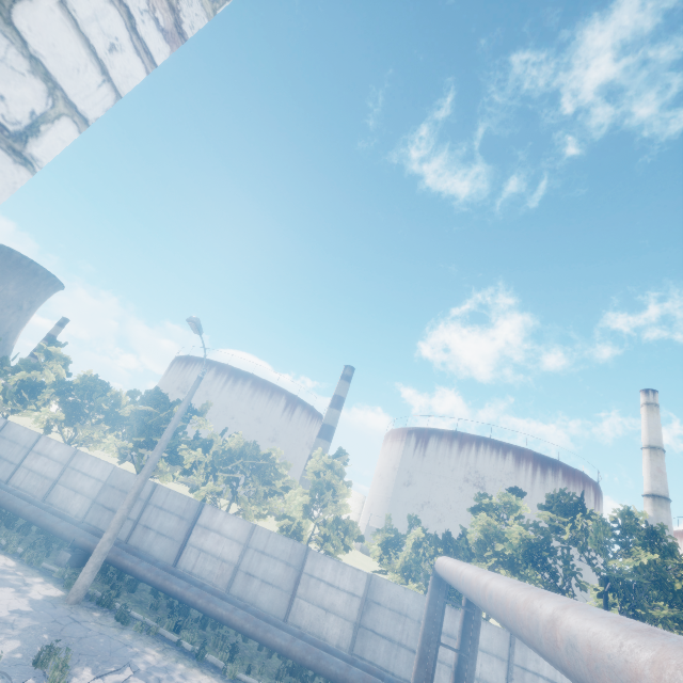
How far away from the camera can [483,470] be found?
7225 cm

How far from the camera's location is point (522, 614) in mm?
3496

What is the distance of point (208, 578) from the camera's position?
15.5 m

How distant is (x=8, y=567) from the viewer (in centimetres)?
1220

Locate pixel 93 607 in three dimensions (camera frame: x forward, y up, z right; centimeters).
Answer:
(1170, -912, -850)

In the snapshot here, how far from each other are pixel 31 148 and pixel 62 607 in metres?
15.7

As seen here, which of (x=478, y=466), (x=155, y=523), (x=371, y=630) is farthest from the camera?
(x=478, y=466)

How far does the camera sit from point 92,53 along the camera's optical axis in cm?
125

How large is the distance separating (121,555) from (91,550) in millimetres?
1351

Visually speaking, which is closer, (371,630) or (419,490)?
(371,630)

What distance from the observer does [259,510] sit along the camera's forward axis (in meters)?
21.3

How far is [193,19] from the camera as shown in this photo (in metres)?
1.61

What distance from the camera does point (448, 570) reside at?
7992mm

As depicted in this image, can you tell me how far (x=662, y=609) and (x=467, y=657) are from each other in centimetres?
1095

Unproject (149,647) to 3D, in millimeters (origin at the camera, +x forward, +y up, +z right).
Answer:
(10688, -9569, -5995)

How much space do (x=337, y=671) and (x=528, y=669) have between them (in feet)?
24.5

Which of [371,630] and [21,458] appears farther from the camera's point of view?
[21,458]

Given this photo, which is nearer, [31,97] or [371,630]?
[31,97]

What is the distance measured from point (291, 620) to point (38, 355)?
31227 mm

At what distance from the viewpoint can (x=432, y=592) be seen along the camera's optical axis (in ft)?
34.0

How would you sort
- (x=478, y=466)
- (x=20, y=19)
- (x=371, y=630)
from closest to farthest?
(x=20, y=19)
(x=371, y=630)
(x=478, y=466)

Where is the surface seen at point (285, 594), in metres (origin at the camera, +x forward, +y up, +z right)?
(14.88, -11.05, -2.44)

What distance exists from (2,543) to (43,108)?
65.4ft
